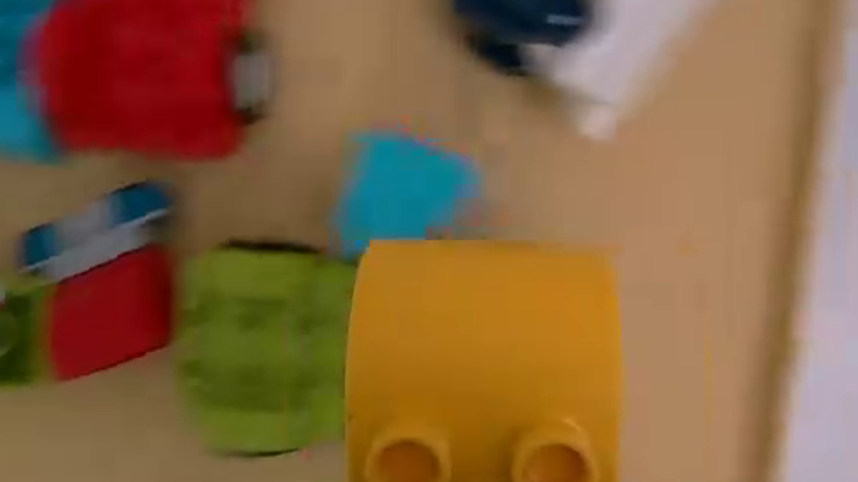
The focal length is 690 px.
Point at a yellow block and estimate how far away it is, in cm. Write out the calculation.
Position in the image: (485, 372)
Endpoints: (347, 471), (618, 471)
Apparent span = 618 - 347 = 271 px
Actual span: about 3.2 cm
Depth = focal length * actual span / apparent span = 690 * 3.2 / 271 = 8.1 cm
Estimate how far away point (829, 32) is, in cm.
20.7
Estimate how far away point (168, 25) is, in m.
0.196
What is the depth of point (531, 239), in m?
0.215
